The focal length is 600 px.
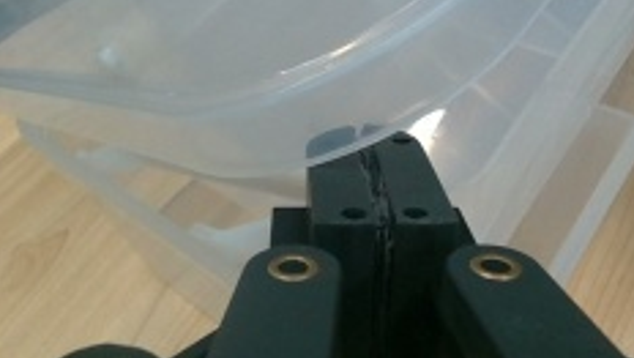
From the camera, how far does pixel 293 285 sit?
0.244 feet

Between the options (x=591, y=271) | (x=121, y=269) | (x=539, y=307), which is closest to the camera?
(x=539, y=307)

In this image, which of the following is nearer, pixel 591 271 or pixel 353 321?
pixel 353 321

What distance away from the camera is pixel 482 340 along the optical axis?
66 mm

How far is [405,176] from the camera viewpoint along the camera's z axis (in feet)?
0.326

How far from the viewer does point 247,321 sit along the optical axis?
0.067 metres

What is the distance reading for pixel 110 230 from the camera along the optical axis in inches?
11.55

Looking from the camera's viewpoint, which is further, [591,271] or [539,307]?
[591,271]

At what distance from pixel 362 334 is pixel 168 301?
0.193 m

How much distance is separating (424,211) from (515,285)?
2.0 centimetres

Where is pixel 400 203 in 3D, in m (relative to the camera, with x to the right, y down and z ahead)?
(0.013, 0.004, 0.090)

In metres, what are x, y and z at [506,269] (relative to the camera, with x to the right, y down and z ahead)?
(0.025, 0.012, 0.078)

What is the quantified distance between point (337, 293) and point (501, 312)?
0.063 feet

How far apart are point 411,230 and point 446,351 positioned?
0.017m

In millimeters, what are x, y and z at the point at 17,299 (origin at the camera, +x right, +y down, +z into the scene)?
(-141, 57, 277)

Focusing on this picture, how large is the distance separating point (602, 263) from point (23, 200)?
284 mm

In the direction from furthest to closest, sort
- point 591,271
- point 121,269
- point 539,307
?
point 121,269 > point 591,271 > point 539,307

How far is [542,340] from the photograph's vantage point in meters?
0.063

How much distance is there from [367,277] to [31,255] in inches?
10.01

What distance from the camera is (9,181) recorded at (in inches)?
12.80

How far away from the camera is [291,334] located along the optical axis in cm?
6.5

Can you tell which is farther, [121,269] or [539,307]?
[121,269]

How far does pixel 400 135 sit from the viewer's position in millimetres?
129
